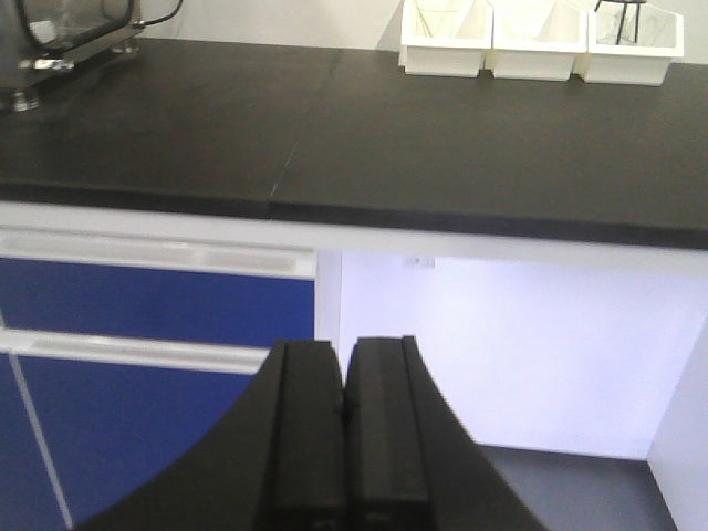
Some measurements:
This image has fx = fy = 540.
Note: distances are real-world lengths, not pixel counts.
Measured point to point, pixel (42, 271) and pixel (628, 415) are 105.2 cm apart.
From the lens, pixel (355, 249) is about 55.5 cm away.
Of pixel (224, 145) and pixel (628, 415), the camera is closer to pixel (224, 145).
